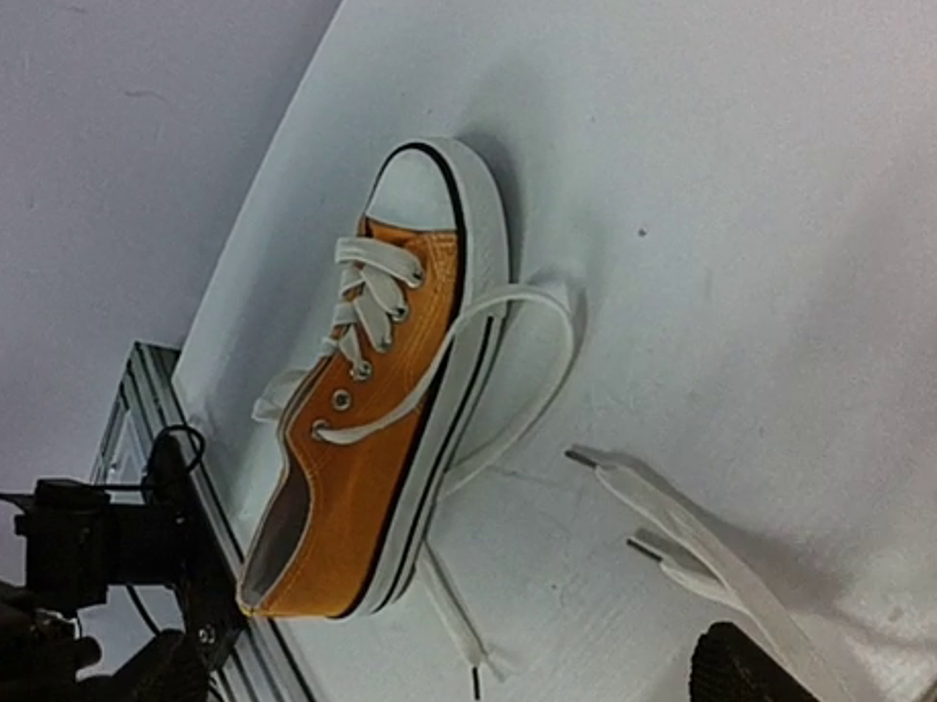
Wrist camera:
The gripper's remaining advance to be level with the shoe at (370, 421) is 20 centimetres.
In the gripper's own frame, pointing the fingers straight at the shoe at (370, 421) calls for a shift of 4 centimetres to the left and 10 centimetres down.
